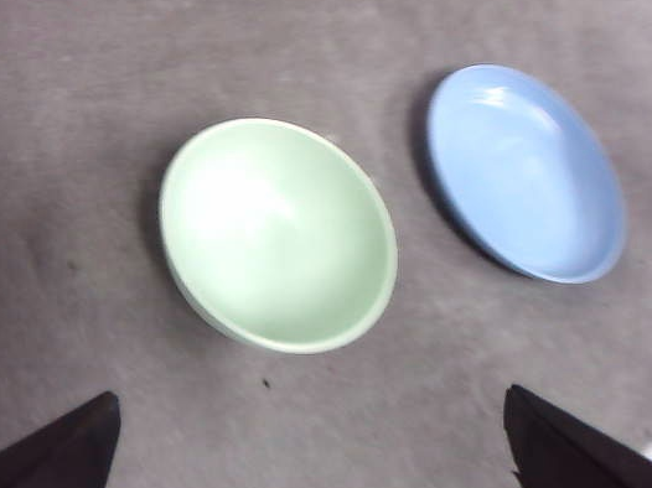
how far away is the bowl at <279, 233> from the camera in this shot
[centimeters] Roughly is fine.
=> 35
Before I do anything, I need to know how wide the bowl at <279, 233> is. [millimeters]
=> 142
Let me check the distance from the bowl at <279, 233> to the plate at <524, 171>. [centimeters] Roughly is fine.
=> 26
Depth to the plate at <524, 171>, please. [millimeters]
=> 499
